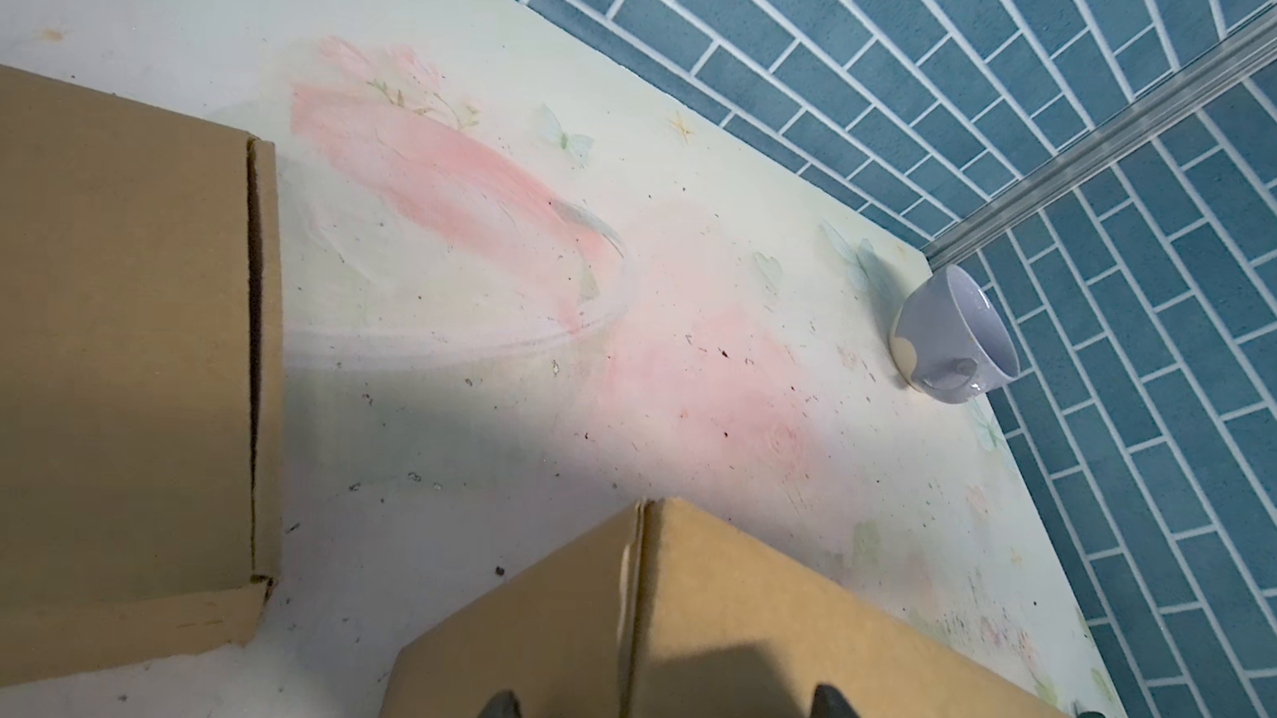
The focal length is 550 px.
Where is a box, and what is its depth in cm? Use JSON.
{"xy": [84, 252], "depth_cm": 14.8}
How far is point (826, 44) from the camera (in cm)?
51.2
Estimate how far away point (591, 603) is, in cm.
9.7
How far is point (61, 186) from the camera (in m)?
0.15
